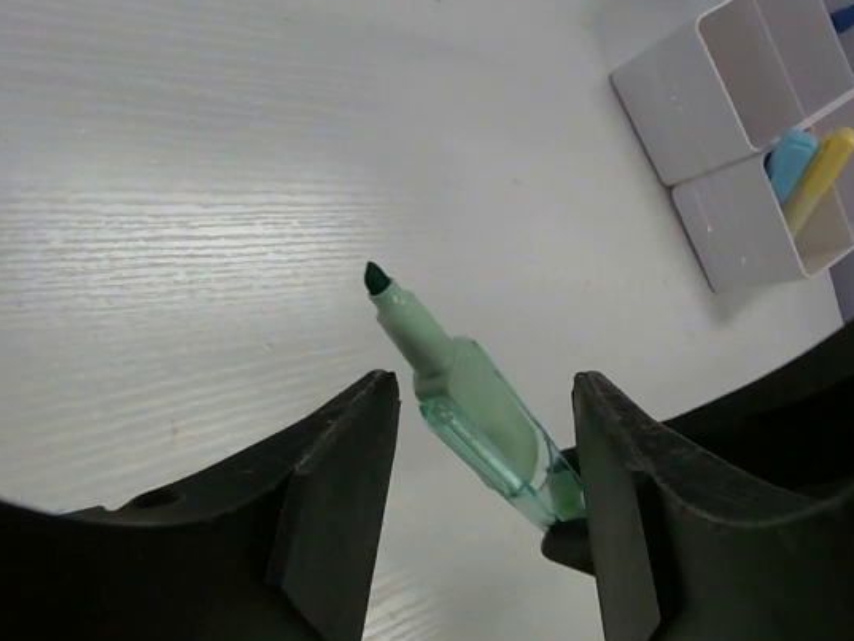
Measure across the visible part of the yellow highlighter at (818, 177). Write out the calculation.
Real size ≈ 7.1 cm
Edges: (788, 226), (850, 127)
Apparent size = √((850 - 788)² + (226 - 127)²) = 117 px
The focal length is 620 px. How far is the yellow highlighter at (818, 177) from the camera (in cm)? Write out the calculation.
Depth = focal length × real size / apparent size = 620 × 7.1 / 117 = 37.6 cm
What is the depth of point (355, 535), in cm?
10.9
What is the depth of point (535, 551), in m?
0.304
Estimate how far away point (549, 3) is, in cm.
39.9
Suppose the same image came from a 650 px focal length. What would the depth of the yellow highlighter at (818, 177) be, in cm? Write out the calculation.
Depth = focal length × real size / apparent size = 650 × 7.1 / 117 = 39.4 cm
